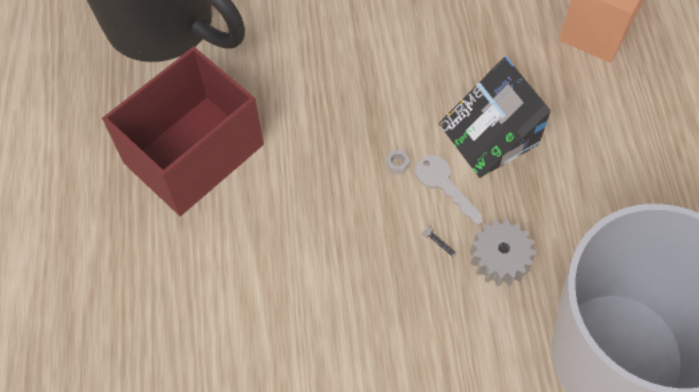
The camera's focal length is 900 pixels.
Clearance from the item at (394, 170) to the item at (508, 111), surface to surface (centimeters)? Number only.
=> 3
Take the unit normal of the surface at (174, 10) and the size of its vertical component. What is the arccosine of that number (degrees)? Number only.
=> 88
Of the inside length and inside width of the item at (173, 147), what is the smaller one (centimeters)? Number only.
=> 5
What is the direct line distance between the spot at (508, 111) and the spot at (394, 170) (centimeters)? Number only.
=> 8
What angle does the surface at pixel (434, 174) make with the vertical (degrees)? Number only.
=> 90
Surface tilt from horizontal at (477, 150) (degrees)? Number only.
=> 42
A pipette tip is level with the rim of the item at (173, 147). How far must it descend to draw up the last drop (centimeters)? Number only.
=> 5
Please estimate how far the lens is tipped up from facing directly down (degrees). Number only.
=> 27
